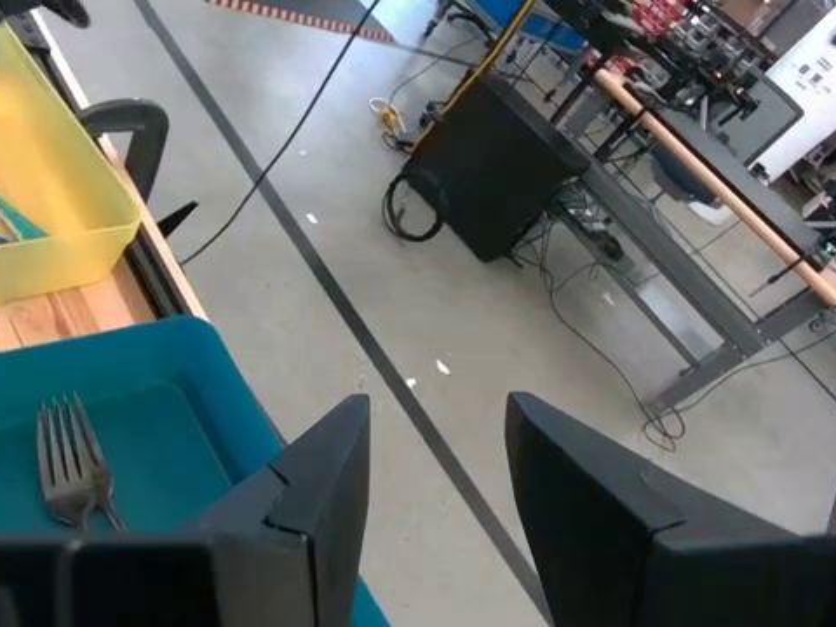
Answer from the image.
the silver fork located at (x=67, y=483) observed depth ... 13 inches.
